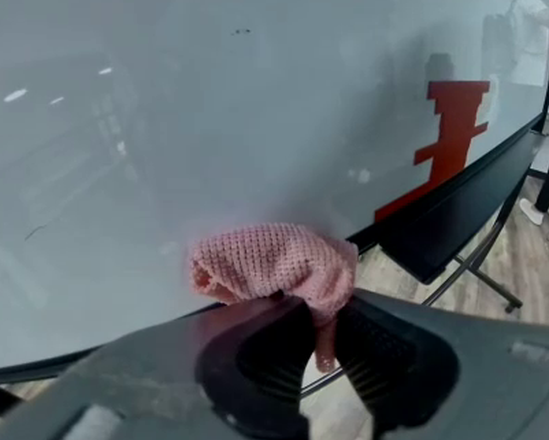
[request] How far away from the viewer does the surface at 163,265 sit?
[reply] Approximately 9 centimetres.
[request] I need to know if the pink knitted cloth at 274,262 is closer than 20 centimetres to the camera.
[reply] Yes
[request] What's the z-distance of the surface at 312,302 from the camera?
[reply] The surface at 312,302 sits about 10 centimetres away.
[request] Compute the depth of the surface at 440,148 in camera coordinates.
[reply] The camera is 11 centimetres from the surface at 440,148.
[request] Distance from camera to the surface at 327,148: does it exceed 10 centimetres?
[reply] No
